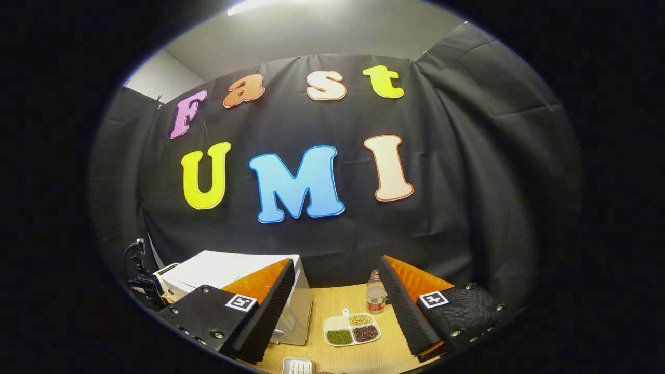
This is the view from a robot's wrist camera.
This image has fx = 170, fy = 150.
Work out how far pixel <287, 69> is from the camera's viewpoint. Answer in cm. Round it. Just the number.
60

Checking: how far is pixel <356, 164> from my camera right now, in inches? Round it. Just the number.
25

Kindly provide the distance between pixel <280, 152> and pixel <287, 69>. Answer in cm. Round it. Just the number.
53

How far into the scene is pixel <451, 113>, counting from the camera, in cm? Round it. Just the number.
56

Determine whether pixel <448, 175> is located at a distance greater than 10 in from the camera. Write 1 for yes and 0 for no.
1

